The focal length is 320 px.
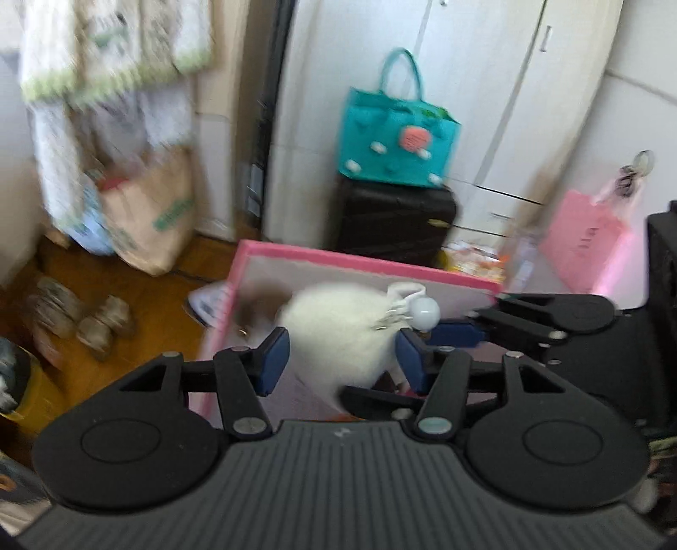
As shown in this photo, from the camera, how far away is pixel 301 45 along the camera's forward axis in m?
0.72

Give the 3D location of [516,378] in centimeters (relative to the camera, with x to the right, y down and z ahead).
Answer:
(5.0, 3.4, 7.6)

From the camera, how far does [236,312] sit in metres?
0.18

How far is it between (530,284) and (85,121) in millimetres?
1913

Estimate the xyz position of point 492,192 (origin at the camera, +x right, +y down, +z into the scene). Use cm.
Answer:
(56.9, -25.6, 106.4)

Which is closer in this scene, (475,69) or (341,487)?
(341,487)

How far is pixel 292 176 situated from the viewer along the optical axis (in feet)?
3.30

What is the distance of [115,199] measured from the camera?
2.329 ft

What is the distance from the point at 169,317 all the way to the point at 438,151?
101.0cm

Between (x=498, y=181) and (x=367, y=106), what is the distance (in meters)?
0.62

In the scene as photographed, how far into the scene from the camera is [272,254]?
8.44 inches

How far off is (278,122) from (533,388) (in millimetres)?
948

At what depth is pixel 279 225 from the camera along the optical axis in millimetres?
1143

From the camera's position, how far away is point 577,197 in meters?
0.81

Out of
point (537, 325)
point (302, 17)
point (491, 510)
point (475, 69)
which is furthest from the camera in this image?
point (475, 69)

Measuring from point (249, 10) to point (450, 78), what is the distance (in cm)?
66.0

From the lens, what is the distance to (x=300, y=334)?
5.98 inches

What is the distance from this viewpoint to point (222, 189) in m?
1.15

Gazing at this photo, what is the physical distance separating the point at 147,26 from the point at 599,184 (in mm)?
1421

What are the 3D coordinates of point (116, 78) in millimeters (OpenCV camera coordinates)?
(-490, -399, 473)

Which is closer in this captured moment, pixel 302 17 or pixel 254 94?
pixel 302 17

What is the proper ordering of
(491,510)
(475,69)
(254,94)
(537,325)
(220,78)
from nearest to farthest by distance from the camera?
(491,510)
(537,325)
(475,69)
(220,78)
(254,94)
